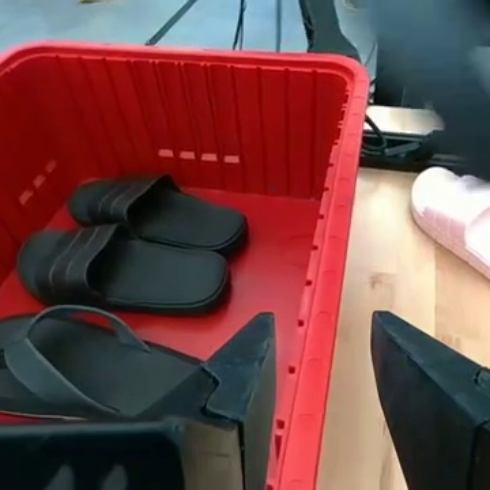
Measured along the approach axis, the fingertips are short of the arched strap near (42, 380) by 0.243 metres.
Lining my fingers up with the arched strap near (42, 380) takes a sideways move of 0.235 metres left.
